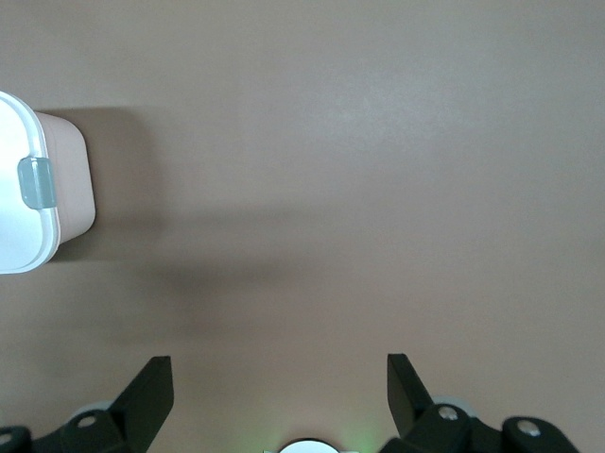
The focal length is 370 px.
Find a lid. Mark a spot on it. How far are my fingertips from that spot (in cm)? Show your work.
Where the fingertips would meet: at (280, 360), depth ≈ 16.4 cm
Lid: at (28, 203), depth ≈ 46.2 cm
Ahead = object depth - fingertip depth = 46.2 - 16.4 = 29.8 cm
Right of the fingertips ≈ -34.1 cm
Down from the fingertips ≈ -9.1 cm
Distance = sqrt(ahead^2 + right^2 + down^2) = sqrt(29.8^2 + (-34.1)^2 + (-9.1)^2) = 46.2 cm
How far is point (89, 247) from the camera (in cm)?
63.9
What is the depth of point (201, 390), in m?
0.690
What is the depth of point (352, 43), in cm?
55.6
